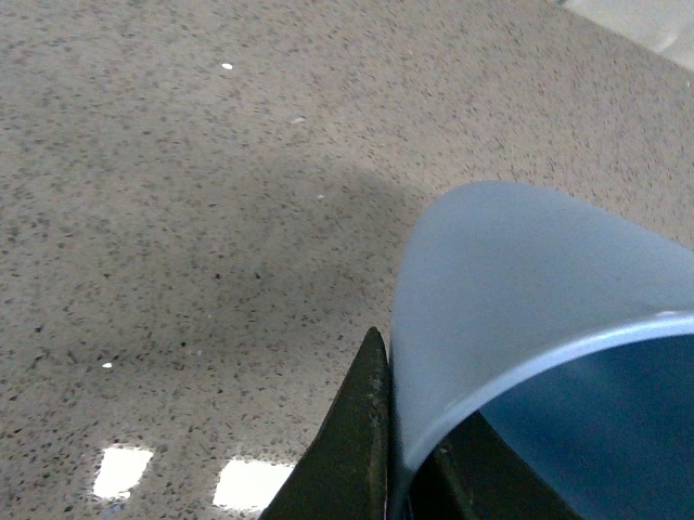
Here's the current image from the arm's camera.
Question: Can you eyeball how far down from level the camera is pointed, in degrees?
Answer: 68 degrees

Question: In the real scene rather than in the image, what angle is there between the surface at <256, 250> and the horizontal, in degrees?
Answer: 0 degrees

